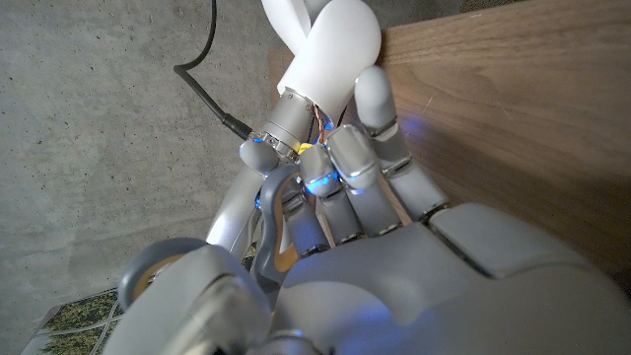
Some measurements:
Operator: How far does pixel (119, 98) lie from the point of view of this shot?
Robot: approximately 69.0 cm
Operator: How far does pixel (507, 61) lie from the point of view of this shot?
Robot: approximately 13.2 cm
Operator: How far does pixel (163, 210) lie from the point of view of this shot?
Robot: approximately 87.3 cm
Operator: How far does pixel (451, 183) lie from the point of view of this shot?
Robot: approximately 18.1 cm
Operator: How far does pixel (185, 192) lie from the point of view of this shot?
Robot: approximately 87.5 cm
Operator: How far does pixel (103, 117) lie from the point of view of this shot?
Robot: approximately 69.6 cm
